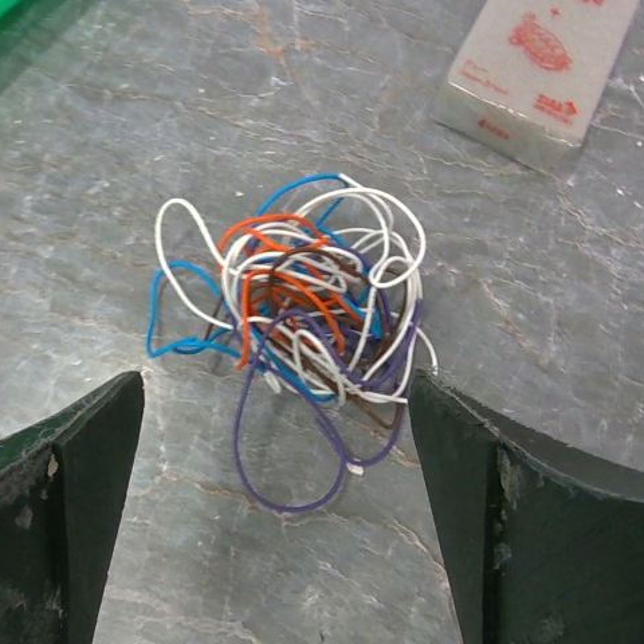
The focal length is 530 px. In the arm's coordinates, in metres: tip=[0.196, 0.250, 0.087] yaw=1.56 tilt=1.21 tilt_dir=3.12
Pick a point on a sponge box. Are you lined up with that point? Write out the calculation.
Sponge box: pixel (521, 90)
Where the gripper would land if lowered vertically: (269, 423)
Offset right in the image ≈ 0.116 m
Offset up in the image ≈ 0.147 m
Image right, in the arm's axes = (cos(yaw), sin(yaw)) = (cos(1.56), sin(1.56)) = (0.011, 1.000)
Image up, in the arm's axes = (-sin(yaw), cos(yaw)) = (-1.000, 0.011)
Move = offset right × image right + offset up × image up = 0.116 × (0.011, 1.000) + 0.147 × (-1.000, 0.011) = (-0.146, 0.118) m
Target = tip + move = (0.196, 0.250) + (-0.146, 0.118) = (0.050, 0.368) m
Length of the move = √((-0.146)² + 0.118²) = 0.188 m
Lined up (within 0.02 m)? 0.188 ≥ 0.02, so no
